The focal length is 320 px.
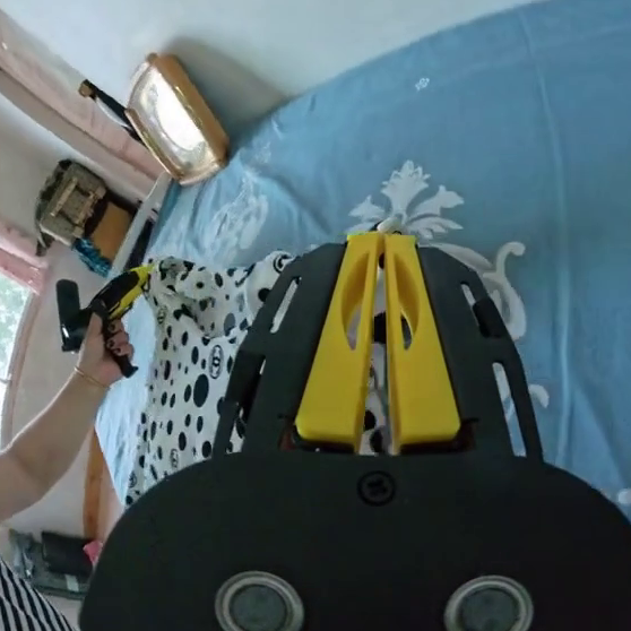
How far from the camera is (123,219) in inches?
77.11

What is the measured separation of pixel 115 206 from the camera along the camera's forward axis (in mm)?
1899

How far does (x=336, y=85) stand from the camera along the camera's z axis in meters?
0.447

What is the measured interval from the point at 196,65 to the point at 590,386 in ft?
2.766

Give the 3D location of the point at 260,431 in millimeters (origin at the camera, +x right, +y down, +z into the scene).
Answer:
(-12, 25, 67)

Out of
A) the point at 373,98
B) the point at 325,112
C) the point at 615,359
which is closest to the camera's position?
the point at 615,359

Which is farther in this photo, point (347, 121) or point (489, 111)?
point (347, 121)

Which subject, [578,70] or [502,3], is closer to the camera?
[578,70]

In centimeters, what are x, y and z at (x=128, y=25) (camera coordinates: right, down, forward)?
(-47.9, -61.1, 46.3)

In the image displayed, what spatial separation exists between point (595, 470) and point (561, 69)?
0.314 meters

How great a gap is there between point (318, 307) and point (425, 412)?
0.040 metres

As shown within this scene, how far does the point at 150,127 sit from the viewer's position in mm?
760

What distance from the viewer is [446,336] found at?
0.252 feet

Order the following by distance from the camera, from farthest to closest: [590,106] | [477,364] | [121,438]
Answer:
[121,438], [590,106], [477,364]

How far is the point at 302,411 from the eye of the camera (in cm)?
7.0

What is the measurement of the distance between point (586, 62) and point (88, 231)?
95.32 inches

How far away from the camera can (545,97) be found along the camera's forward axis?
17.4 centimetres

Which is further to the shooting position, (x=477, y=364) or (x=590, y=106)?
(x=590, y=106)

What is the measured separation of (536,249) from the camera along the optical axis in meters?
0.169

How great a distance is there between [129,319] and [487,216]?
0.965 metres

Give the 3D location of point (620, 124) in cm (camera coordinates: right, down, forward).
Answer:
(21.5, -12.4, 12.6)

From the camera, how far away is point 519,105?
193mm

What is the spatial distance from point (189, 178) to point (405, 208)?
2.620 ft
